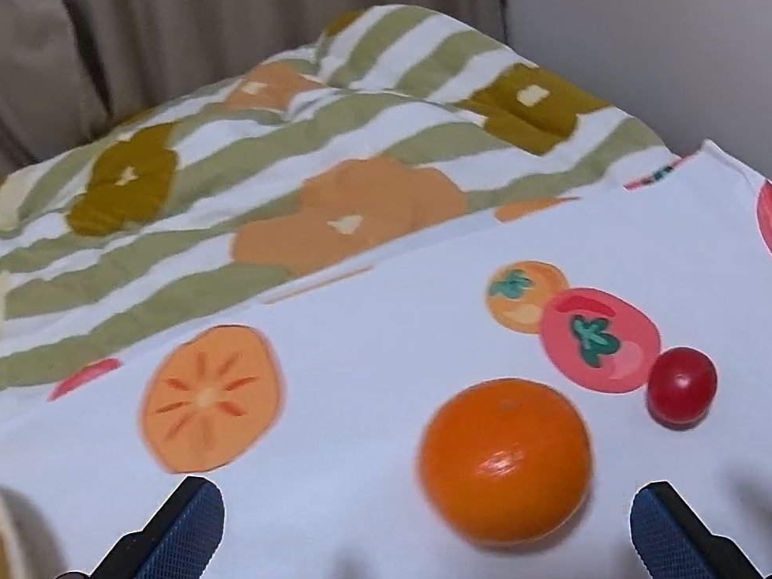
The camera sees the small red tomato at a depth of 18.0 cm.
In the depth comparison of the orange and the white fruit-print cloth, the closer one is the orange.
The camera depth at the striped flower quilt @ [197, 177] is 63.3 cm.
Side to side, the width of the orange is about 5.8 cm.
